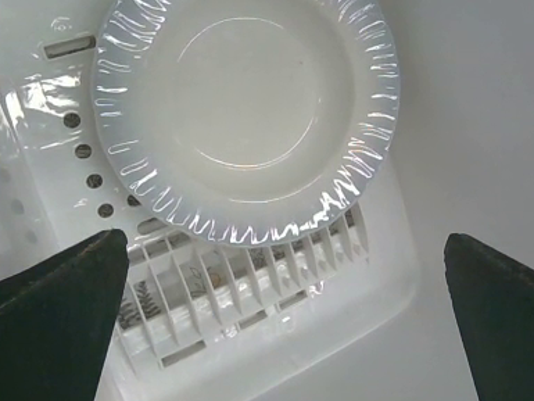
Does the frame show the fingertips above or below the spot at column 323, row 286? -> Above.
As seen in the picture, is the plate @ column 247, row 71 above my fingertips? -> Yes.
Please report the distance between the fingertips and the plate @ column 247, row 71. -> Roughly 20.9 centimeters.
